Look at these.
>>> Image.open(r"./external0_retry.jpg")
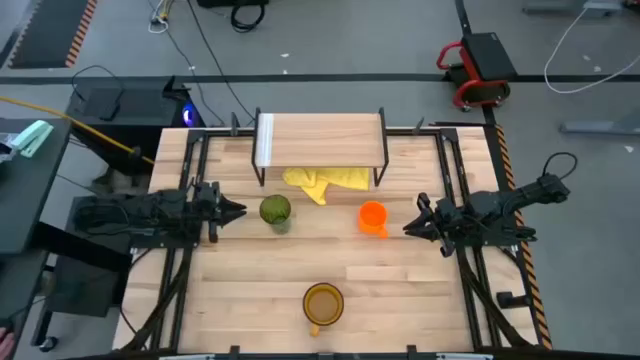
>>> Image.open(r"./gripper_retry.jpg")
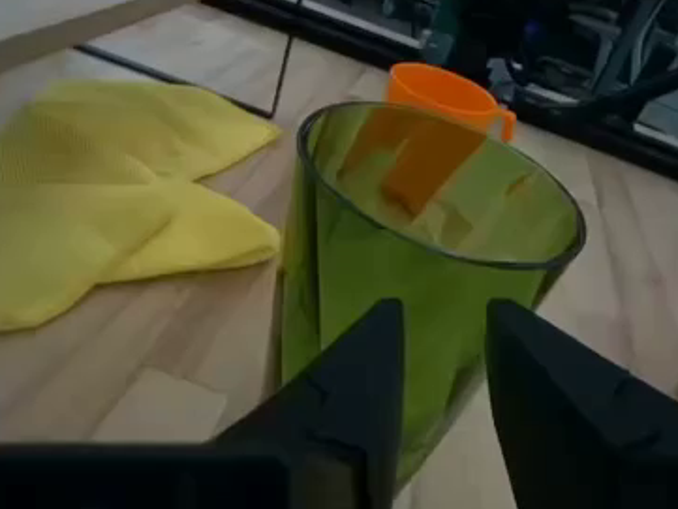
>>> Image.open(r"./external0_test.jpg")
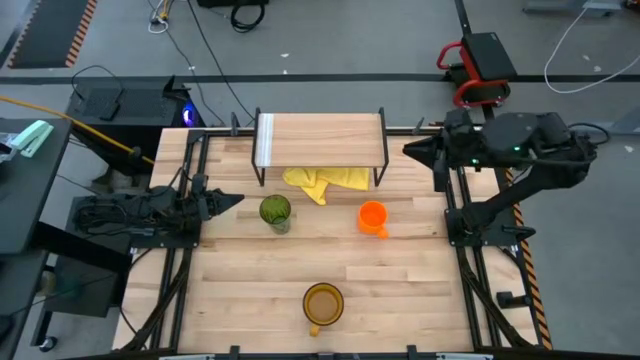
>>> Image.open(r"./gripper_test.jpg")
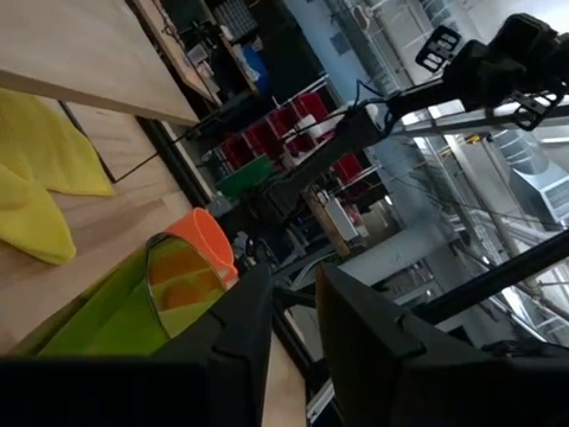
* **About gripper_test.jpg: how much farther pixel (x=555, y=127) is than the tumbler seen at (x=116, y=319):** 351.3 cm.
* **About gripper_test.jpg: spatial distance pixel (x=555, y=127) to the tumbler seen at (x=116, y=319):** 443.2 cm.
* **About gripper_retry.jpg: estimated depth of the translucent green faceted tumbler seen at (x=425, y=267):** 15.2 cm.
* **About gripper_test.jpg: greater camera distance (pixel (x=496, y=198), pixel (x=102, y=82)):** Pixel (x=496, y=198).
